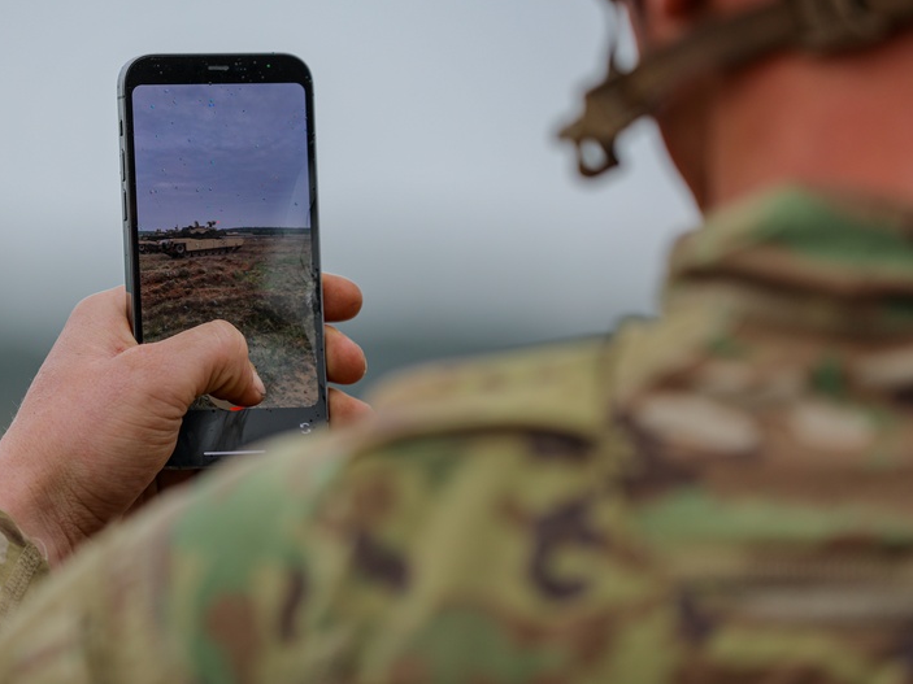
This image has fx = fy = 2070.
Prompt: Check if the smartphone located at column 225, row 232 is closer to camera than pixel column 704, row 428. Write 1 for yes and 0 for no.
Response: 0

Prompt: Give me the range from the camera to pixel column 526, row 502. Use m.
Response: About 0.447 m.

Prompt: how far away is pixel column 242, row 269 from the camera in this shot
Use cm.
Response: About 75.2 cm.

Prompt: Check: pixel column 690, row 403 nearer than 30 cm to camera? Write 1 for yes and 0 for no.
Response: 0

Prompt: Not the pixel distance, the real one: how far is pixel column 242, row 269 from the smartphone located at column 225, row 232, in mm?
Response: About 16 mm.

